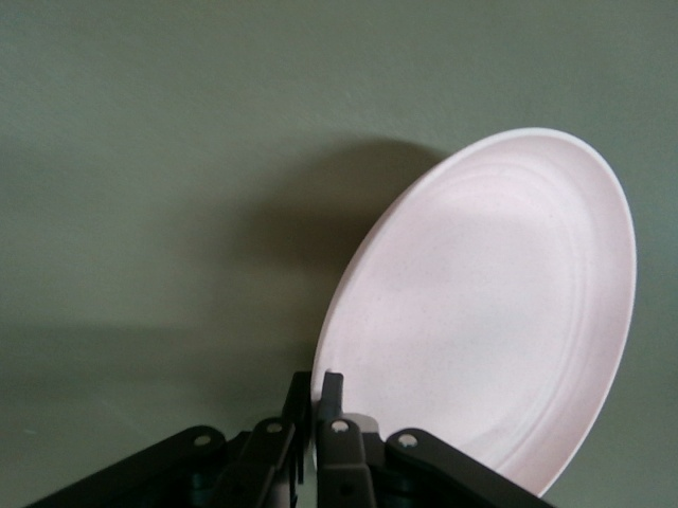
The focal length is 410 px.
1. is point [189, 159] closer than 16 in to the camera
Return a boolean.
true
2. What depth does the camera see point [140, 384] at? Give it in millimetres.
186 mm
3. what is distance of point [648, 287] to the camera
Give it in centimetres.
28.4 cm
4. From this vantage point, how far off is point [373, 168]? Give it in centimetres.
20.0 cm
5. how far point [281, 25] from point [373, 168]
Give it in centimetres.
7.4 cm
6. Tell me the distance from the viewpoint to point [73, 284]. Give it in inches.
6.6 in
